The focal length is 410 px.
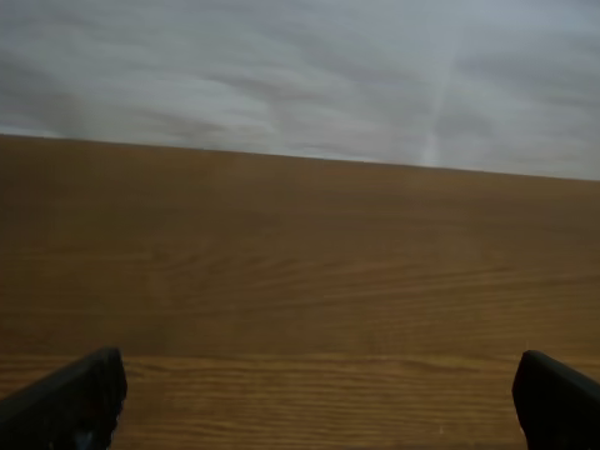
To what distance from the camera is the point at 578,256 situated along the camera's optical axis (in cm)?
47.8

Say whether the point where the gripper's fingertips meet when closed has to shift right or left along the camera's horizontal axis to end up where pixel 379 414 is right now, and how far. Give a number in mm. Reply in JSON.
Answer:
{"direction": "right", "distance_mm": 51}

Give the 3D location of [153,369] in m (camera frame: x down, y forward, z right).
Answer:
(0.103, 0.292, -0.104)

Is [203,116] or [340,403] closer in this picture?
[340,403]

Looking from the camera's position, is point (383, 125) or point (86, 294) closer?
point (86, 294)

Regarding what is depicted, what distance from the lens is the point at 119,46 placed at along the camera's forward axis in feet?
1.783

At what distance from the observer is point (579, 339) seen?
0.358m

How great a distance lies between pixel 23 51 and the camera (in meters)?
0.539

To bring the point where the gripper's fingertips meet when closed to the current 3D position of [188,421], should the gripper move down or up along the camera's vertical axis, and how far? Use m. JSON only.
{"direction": "down", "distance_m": 0.090}

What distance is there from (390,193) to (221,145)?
0.266 meters

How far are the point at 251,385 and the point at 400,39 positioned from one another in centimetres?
48.9

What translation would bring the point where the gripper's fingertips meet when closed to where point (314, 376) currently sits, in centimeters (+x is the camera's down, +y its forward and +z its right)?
(7.7, 20.3, 0.7)

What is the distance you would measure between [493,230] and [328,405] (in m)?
0.346

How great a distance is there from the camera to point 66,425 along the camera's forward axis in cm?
8.2

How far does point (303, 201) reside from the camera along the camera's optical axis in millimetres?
524

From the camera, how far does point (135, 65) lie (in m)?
0.557

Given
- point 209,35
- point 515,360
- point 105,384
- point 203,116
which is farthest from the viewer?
point 203,116

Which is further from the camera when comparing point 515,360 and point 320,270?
point 320,270

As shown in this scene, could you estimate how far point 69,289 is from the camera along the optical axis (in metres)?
0.351

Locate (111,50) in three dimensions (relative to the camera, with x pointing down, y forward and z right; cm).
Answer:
(-23.2, 54.5, -24.9)

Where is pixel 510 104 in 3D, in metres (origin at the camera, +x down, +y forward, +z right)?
(-0.186, 0.611, 0.326)

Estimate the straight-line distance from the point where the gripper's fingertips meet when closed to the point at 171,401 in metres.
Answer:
0.213

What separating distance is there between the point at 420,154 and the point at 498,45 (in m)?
0.187

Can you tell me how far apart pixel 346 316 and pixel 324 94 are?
1.183 feet

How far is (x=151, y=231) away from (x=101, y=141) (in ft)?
0.862

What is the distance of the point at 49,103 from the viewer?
577 millimetres

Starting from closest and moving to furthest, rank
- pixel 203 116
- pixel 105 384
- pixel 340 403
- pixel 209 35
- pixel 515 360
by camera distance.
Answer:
pixel 105 384, pixel 340 403, pixel 515 360, pixel 209 35, pixel 203 116
